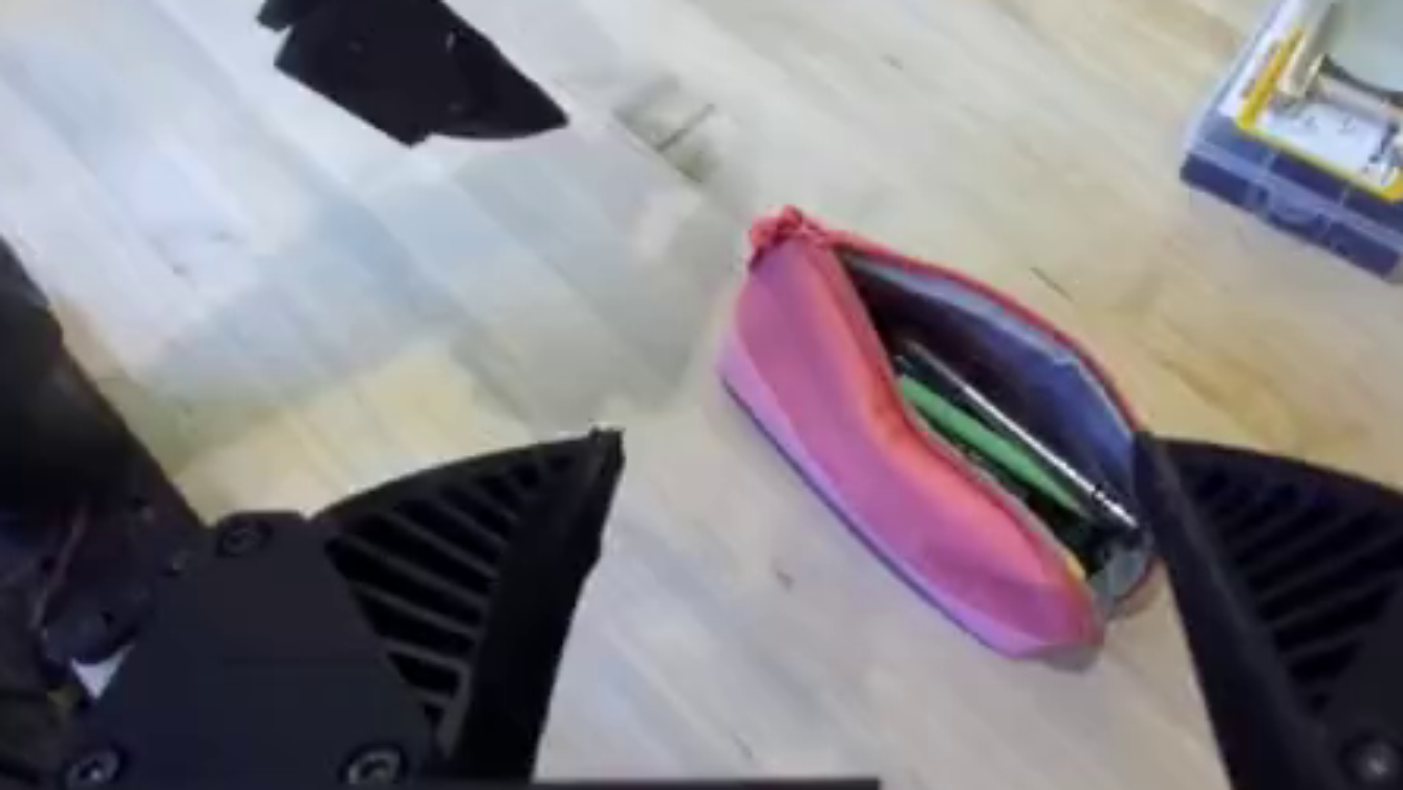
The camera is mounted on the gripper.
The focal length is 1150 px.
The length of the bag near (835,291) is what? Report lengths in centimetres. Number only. 22.2
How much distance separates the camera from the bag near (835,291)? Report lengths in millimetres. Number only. 492
